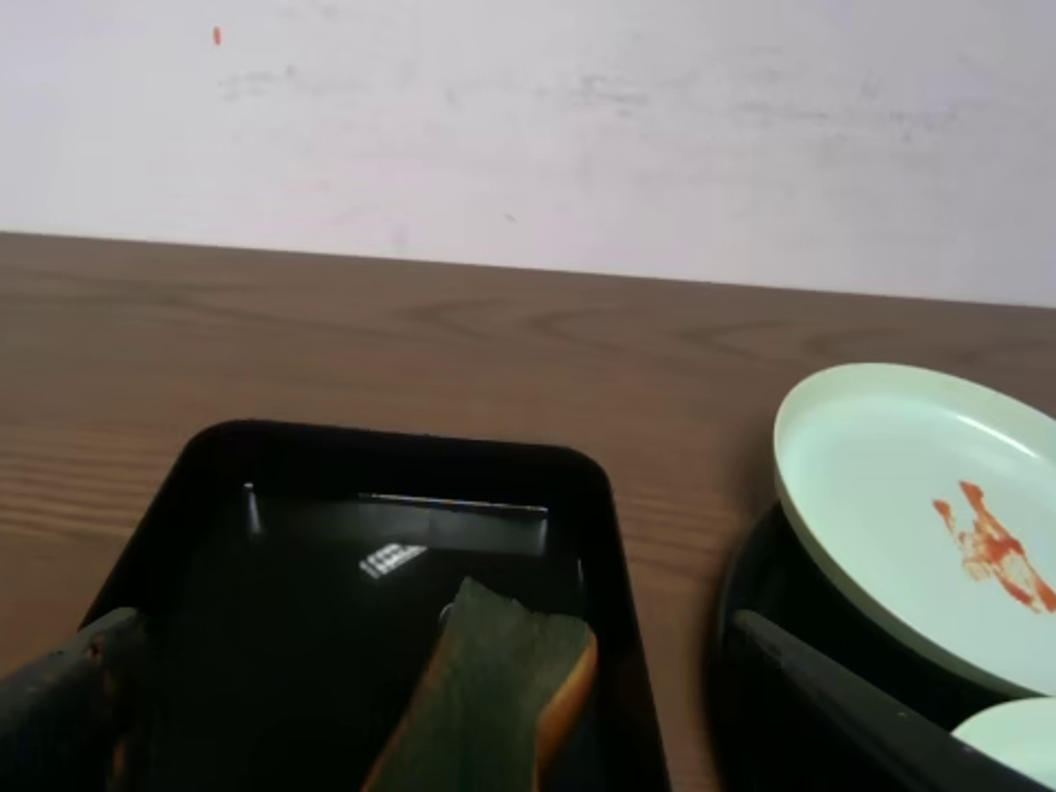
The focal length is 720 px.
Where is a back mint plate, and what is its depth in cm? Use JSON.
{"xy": [958, 529], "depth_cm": 33.1}
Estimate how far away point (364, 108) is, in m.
0.539
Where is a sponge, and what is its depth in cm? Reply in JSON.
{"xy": [493, 683], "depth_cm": 24.4}
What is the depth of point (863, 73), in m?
0.500
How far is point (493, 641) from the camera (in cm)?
25.8
